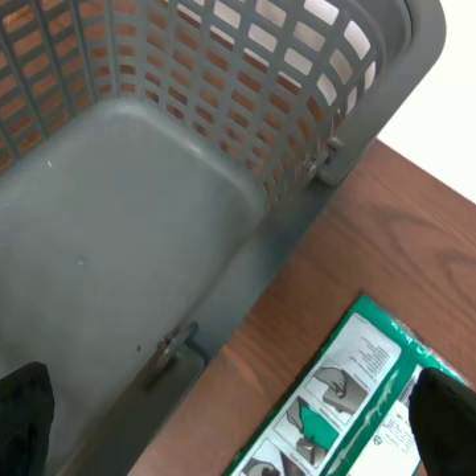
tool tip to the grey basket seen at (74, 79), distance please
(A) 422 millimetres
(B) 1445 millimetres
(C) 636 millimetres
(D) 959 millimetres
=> A
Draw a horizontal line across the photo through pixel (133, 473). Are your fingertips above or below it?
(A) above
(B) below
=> A
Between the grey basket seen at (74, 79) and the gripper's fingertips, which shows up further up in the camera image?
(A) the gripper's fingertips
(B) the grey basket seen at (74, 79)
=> B
